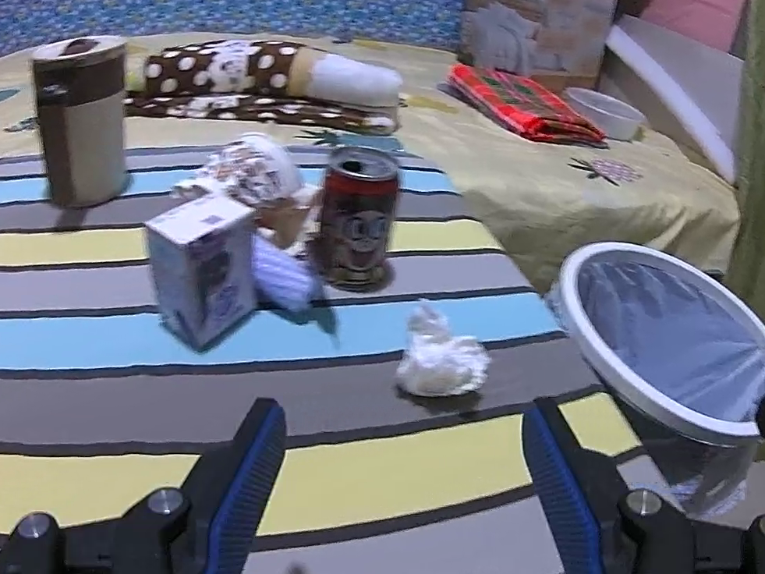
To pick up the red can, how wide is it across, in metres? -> 0.047 m.
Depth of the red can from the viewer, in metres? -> 0.281 m.
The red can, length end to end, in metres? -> 0.092 m.
